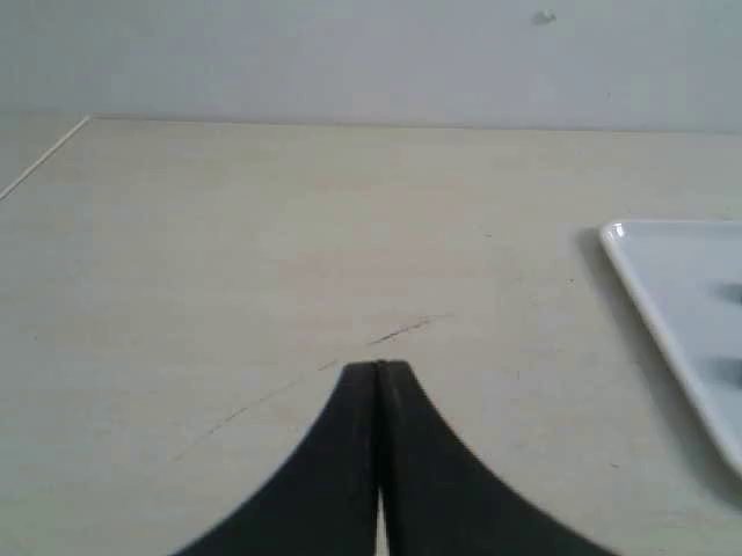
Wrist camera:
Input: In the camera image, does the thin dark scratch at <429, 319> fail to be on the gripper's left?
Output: yes
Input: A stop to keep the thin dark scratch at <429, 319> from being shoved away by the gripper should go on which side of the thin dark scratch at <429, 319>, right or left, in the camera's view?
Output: right
